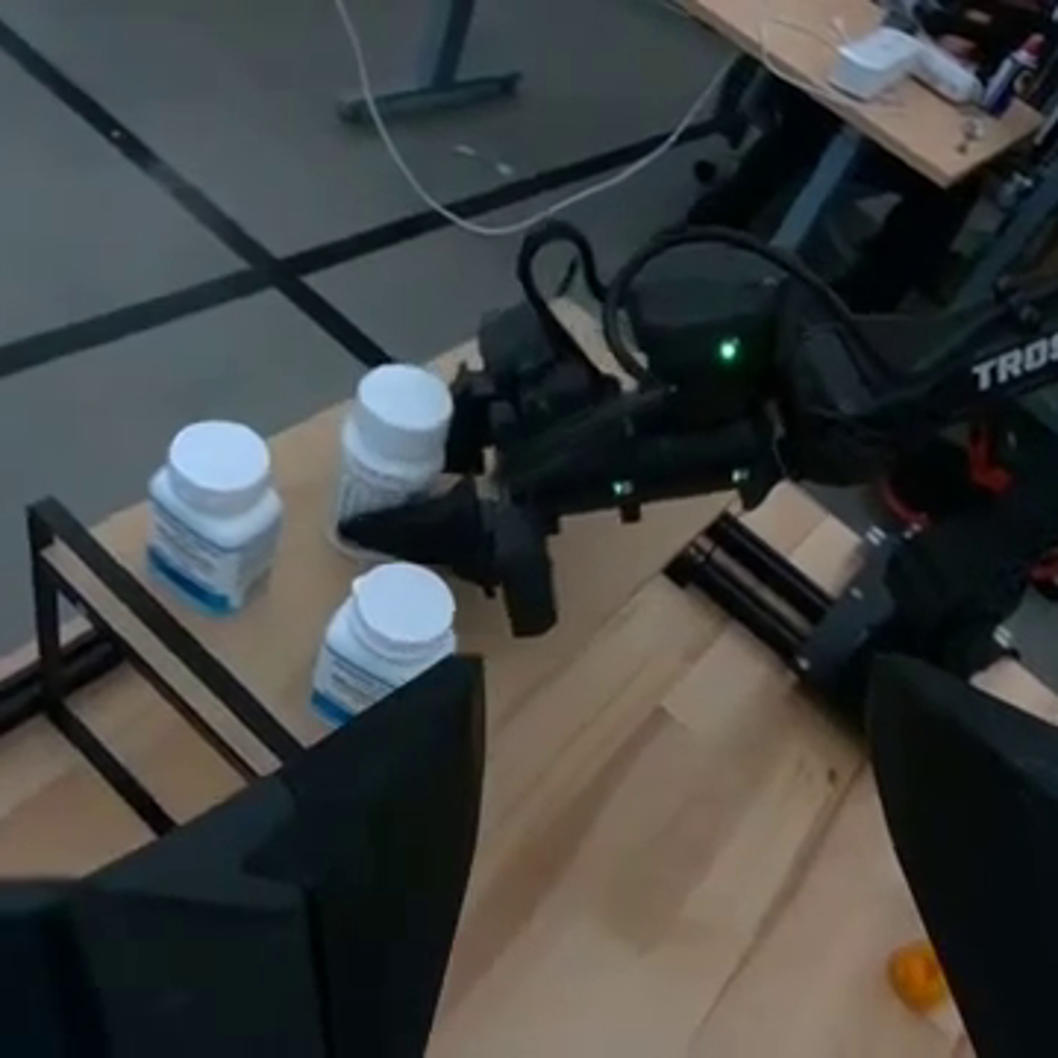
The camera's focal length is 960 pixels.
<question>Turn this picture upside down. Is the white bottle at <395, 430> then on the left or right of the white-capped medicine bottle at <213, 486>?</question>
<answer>Left</answer>
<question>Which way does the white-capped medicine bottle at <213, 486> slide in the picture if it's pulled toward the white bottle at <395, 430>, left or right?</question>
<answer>Right</answer>
